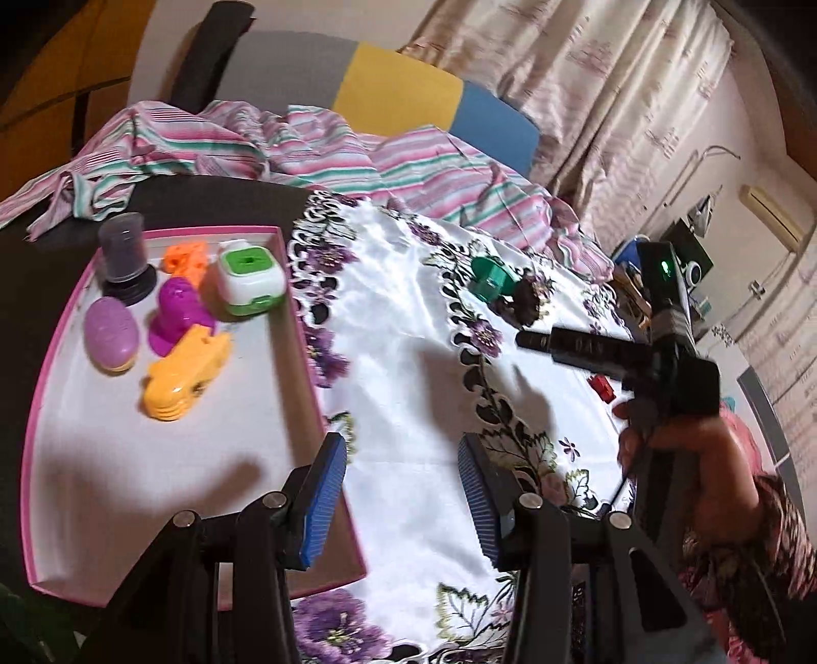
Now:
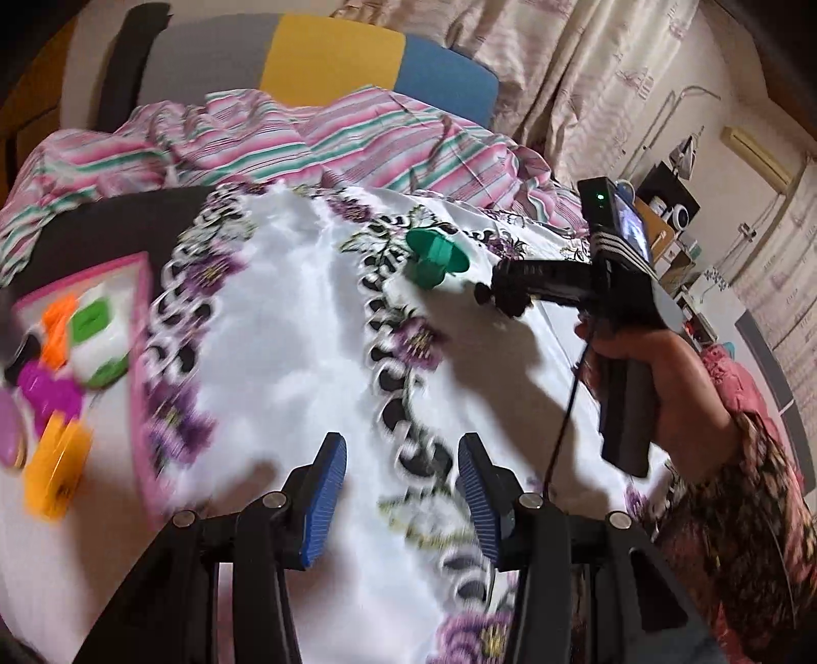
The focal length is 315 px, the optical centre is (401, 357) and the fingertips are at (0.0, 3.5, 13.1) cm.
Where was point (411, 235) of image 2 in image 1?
[477, 261]
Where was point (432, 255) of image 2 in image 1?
[491, 278]
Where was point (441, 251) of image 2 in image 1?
[497, 276]
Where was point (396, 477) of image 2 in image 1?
[476, 419]
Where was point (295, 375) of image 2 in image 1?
[403, 341]
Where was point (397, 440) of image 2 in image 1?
[475, 393]
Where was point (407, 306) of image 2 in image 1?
[475, 311]
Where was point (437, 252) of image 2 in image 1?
[495, 277]
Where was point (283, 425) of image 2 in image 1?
[399, 372]
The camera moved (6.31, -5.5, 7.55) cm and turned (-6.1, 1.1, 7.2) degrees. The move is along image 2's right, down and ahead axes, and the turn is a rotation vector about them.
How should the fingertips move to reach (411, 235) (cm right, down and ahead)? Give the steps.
Match in image 1: (477, 261)
Lens distortion: too large to triangulate
Depth: about 31.5 cm
Right of the camera: about 1.1 cm
Down from the camera: about -12.8 cm
From the fingertips = (right, down, depth) - fingertips = (1.1, -12.8, 31.5) - (0.0, 3.5, 13.1) = (1.1, -16.3, 18.4) cm
Would the fingertips close on that exact spot? no
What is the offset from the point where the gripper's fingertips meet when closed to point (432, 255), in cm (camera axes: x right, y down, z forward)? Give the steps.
Match in image 1: (491, 278)
Lens distortion: too large to triangulate
Depth: about 28.3 cm
Right of the camera: about 2.9 cm
Down from the camera: about -9.6 cm
From the fingertips = (right, down, depth) - fingertips = (2.9, -9.6, 28.3) - (0.0, 3.5, 13.1) = (2.9, -13.1, 15.2) cm
Would the fingertips close on that exact spot? no
